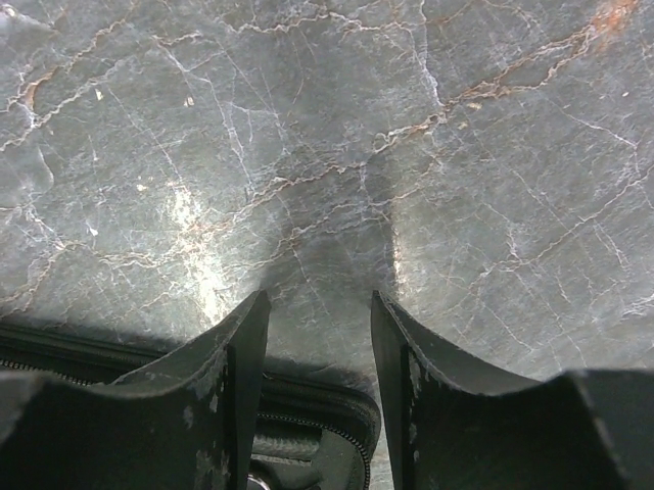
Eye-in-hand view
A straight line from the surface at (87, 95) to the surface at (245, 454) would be 0.13 metres long.
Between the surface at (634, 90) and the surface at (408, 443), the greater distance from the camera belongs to the surface at (634, 90).
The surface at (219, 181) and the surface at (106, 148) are 0.04 metres apart.
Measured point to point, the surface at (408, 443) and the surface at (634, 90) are 0.14 metres apart.
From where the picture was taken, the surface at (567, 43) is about 0.13 metres away.
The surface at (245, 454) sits 0.10 metres from the camera.
